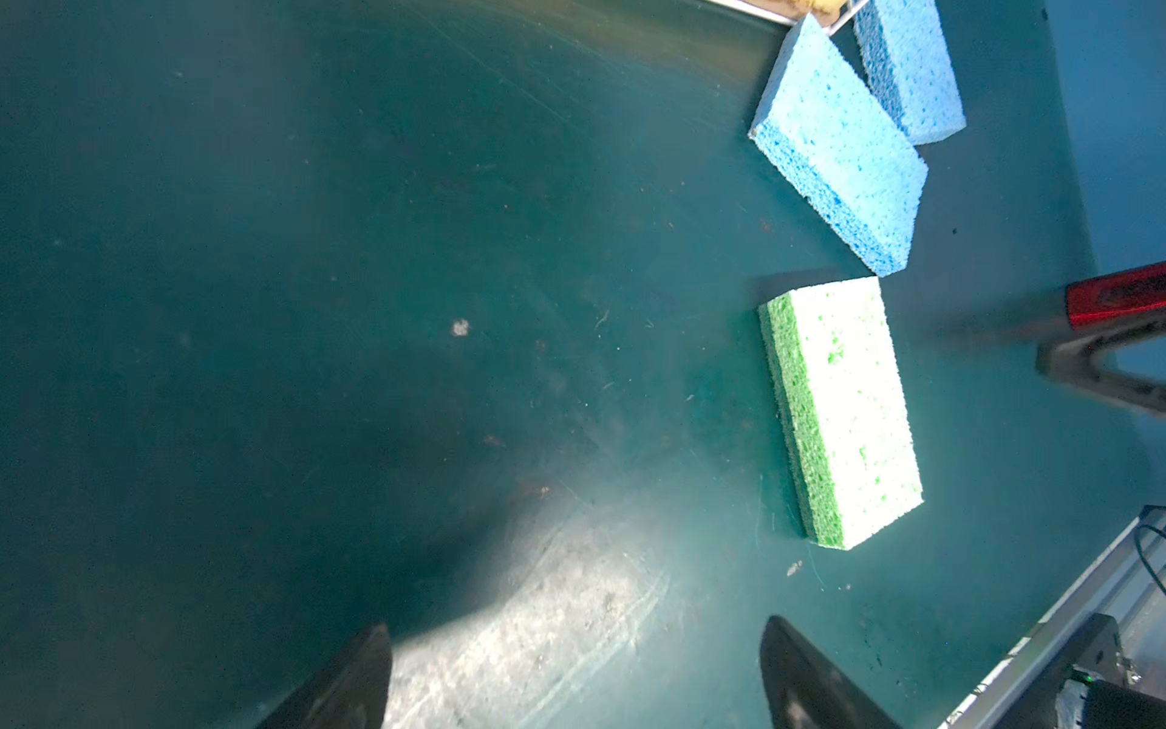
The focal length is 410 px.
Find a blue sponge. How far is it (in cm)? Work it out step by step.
Pixel: (823, 130)
Edge pixels: (774, 67), (910, 243)
Apparent size = √((910 - 774)² + (243 - 67)²) = 222 px
Physical size ≈ 12.1 cm
Distance from the camera = focal length × physical size / apparent size = 410 × 12.1 / 222 = 22.3 cm
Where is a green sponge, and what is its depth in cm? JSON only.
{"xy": [823, 325], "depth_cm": 18.7}
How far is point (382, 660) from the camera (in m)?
0.086
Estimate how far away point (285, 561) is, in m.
0.117
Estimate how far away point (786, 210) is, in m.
0.215
